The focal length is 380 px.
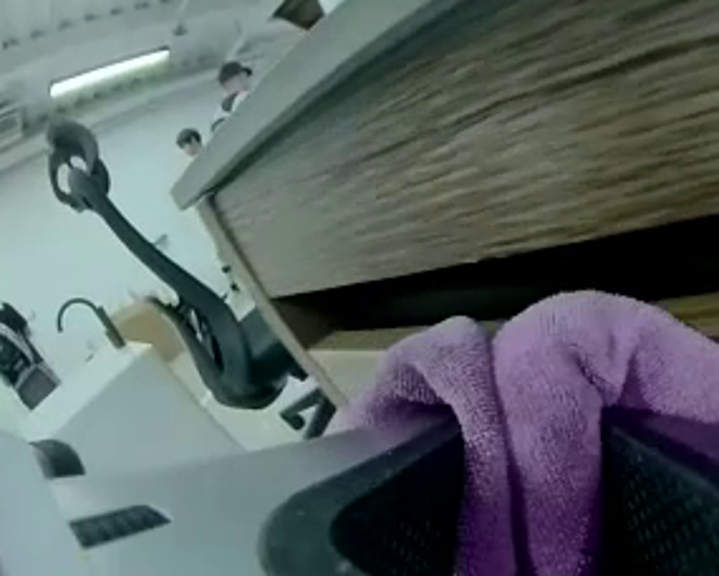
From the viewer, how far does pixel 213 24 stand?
12.324ft

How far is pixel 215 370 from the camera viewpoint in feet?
3.42

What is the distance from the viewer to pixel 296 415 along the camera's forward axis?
148.3cm

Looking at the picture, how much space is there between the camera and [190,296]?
0.94 meters

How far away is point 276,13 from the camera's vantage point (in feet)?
13.47

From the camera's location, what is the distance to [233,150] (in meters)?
0.14

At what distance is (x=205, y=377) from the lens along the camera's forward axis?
1.10 m

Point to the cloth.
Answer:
(546, 448)
